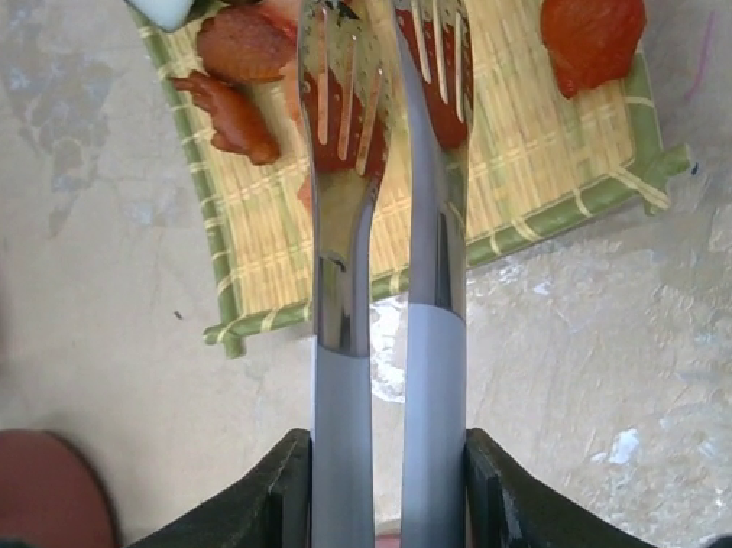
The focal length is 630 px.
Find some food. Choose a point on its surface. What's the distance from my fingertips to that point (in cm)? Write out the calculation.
Where the fingertips would meet: pixel (388, 455), depth ≈ 14.8 cm
Food: pixel (590, 23), depth ≈ 19.6 cm
Forward = object depth - fingertip depth = 19.6 - 14.8 = 4.8 cm
Right of the fingertips ≈ 6.3 cm
Down from the fingertips ≈ -12.7 cm
Distance = √(forward² + right² + down²) = √(4.8² + 6.3² + (-12.7)²) = 15.0 cm
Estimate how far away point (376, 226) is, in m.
0.273
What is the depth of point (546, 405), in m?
0.259
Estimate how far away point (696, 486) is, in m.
0.235
